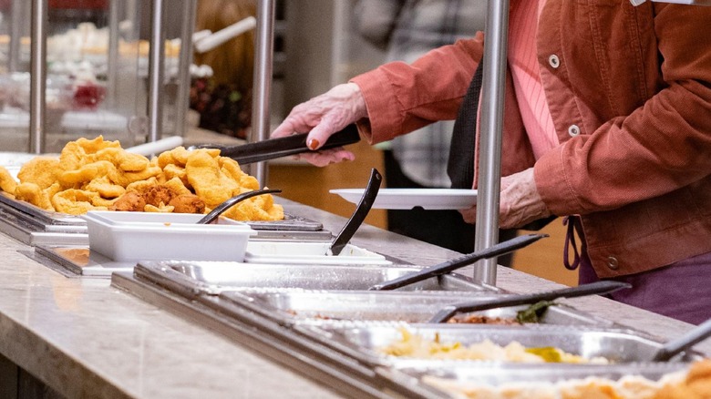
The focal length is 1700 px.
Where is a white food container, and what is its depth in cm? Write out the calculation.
Position in the image: (165, 236)
Edge pixels: (88, 232), (254, 234)
Size in the image = √((254 − 88)² + (234 − 232)²) = 166 px
True size ≈ 24.3 cm
Distance from the camera = focal length × true size ÷ size in the image = 1700 × 24.3 ÷ 166 = 248.9 cm
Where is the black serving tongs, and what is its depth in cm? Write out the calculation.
Position in the image: (528, 299)
Edge pixels: (429, 321), (628, 284)
Size in the image = √((628 − 429)² + (321 − 284)²) = 202 px
True size ≈ 24.9 cm
Distance from the camera = focal length × true size ÷ size in the image = 1700 × 24.9 ÷ 202 = 209.6 cm
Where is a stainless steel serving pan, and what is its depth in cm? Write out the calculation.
Position in the image: (499, 334)
Edge pixels: (304, 329), (698, 356)
Size in the image = √((698 − 304)² + (356 − 329)²) = 395 px
True size ≈ 46.2 cm
Distance from the camera = focal length × true size ÷ size in the image = 1700 × 46.2 ÷ 395 = 198.8 cm
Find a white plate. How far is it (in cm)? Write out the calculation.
Position in the image: (416, 198)
Edge pixels: (330, 190), (476, 199)
Size in the image = √((476 − 330)² + (199 − 190)²) = 146 px
True size ≈ 24.8 cm
Distance from the camera = focal length × true size ÷ size in the image = 1700 × 24.8 ÷ 146 = 288.8 cm
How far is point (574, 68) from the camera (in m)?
2.994
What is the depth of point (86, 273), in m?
2.418
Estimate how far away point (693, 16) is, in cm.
277.7
